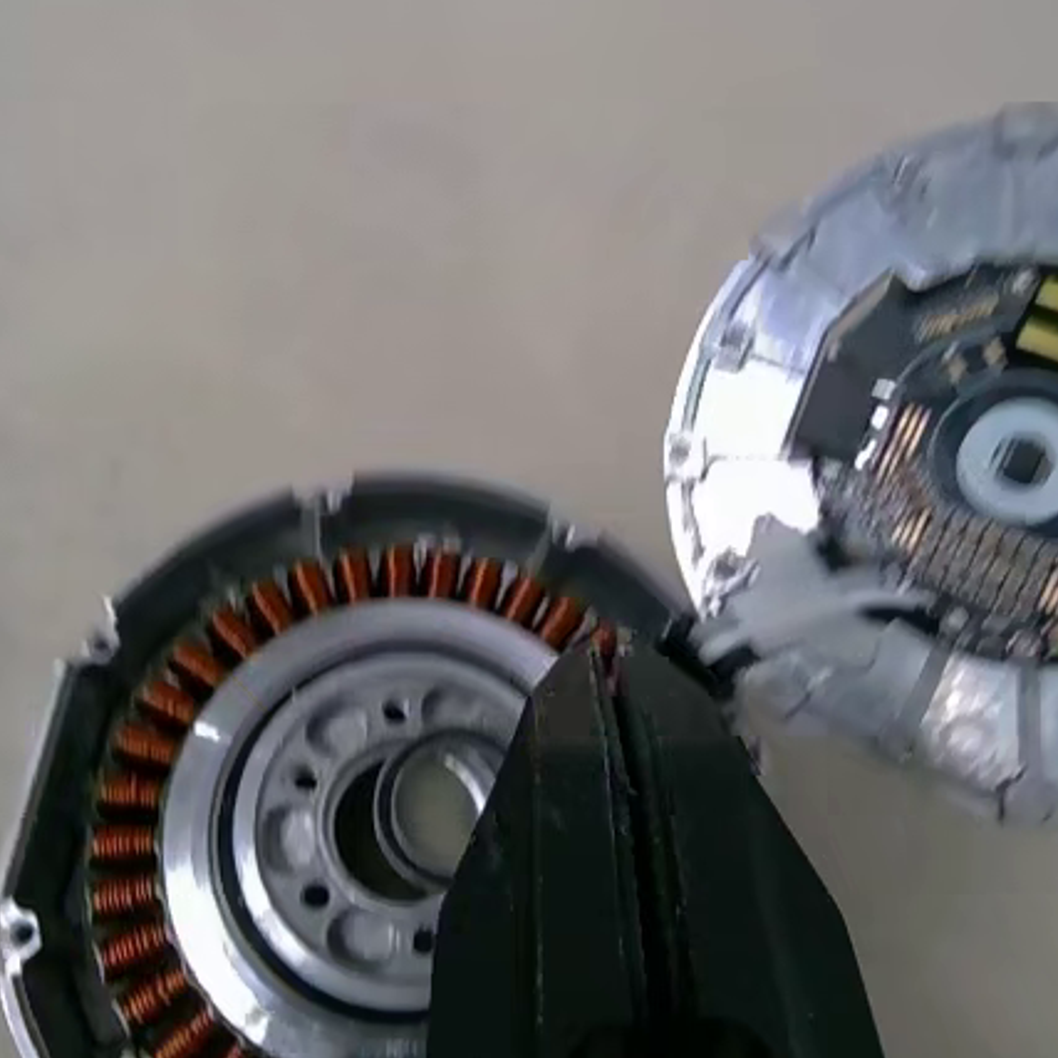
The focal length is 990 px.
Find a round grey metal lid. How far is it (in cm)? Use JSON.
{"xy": [987, 519], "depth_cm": 12.0}
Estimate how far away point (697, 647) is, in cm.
12.2
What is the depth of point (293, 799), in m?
0.118
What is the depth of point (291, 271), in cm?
16.9
